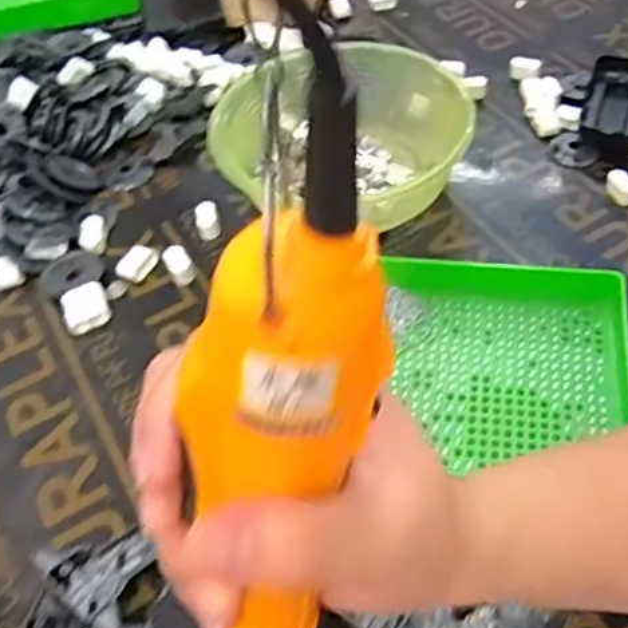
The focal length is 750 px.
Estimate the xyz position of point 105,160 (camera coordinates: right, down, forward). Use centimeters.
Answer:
(-17.2, -13.1, 65.0)

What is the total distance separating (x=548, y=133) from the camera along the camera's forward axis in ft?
1.965

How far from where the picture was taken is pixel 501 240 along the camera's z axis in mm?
540

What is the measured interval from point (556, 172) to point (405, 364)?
0.748 ft

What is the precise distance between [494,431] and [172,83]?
1.477 feet

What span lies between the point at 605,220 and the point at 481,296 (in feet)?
0.441

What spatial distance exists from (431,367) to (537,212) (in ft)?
0.560

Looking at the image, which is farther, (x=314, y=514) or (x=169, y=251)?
(x=169, y=251)

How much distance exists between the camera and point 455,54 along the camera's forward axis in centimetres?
67.8

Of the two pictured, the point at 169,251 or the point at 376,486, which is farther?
the point at 169,251

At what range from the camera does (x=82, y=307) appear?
1.757 feet

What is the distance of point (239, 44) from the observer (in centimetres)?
73.2

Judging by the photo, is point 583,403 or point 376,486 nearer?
point 376,486

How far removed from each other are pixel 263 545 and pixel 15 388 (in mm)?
379

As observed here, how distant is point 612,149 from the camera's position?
562 millimetres

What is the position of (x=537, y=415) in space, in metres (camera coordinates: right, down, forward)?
(0.132, 0.060, 0.431)

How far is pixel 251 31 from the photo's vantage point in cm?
72.9

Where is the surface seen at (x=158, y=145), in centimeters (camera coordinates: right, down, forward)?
(-12.6, -14.2, 63.9)

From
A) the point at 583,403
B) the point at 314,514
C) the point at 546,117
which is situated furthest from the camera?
the point at 546,117

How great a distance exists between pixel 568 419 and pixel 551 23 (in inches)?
17.72

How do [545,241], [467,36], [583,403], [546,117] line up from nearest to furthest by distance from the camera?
[583,403], [545,241], [546,117], [467,36]

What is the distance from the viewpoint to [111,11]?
771 millimetres

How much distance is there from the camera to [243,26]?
0.735 m
